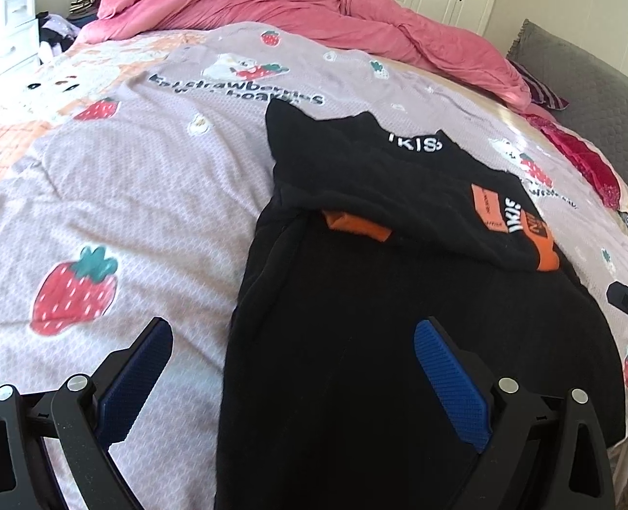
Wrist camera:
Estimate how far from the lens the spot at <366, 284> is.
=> 197 millimeters.
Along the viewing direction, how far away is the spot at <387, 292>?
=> 199 millimeters.
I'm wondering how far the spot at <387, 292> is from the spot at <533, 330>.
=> 152 millimeters.
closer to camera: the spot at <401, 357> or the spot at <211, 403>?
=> The spot at <211, 403>.
